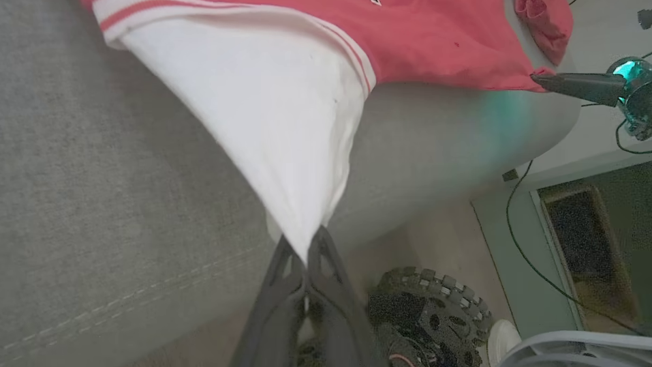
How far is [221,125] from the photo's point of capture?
108 mm

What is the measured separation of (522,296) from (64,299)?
41.65 inches

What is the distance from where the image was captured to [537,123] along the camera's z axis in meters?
0.501

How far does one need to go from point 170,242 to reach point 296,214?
3.61 inches

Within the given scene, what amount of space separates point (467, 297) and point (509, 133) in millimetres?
276

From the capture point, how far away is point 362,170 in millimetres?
244

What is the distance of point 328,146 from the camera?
0.119 meters

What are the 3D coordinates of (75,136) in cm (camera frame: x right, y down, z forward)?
(-10.5, -2.0, 13.3)

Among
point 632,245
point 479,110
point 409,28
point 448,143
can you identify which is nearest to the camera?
point 409,28

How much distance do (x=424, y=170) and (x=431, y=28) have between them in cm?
11.6

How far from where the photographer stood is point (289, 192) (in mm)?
101

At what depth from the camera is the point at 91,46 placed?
14.1cm

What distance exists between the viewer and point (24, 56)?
0.410 ft

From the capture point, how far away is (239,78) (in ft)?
0.407

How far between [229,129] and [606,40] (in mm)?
1083

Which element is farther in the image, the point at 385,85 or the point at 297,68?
the point at 385,85

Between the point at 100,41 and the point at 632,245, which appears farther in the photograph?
the point at 632,245

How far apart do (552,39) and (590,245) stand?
565 millimetres

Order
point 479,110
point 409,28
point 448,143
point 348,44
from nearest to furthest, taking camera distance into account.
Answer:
point 348,44
point 409,28
point 448,143
point 479,110

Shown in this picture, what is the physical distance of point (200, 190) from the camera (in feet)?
0.546

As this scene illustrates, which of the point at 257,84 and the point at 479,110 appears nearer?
the point at 257,84

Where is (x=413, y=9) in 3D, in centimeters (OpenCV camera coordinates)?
(7.1, -14.0, 28.0)

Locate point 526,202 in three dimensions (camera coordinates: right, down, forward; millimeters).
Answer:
(516, 49, 881)
